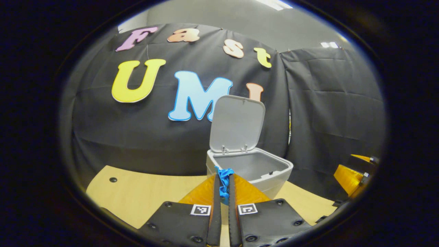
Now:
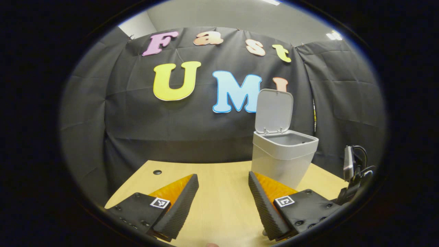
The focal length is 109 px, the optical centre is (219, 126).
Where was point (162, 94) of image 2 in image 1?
[119, 94]
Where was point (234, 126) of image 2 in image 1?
[193, 136]
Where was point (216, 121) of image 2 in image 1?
[173, 130]
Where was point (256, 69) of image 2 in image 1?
[228, 72]
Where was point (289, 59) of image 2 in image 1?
[270, 65]
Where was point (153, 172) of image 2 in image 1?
[109, 179]
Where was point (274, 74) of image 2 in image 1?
[248, 79]
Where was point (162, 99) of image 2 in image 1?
[117, 100]
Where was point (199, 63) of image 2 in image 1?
[163, 62]
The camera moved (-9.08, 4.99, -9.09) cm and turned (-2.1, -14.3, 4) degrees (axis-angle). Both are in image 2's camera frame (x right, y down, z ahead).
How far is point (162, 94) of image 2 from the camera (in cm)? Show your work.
Same point in image 1: (119, 94)
Lens distortion: too large to triangulate
Estimated depth ≈ 62.2 cm
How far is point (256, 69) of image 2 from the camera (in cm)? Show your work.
Same point in image 1: (228, 72)
Lens distortion: too large to triangulate
Estimated depth ≈ 67.9 cm
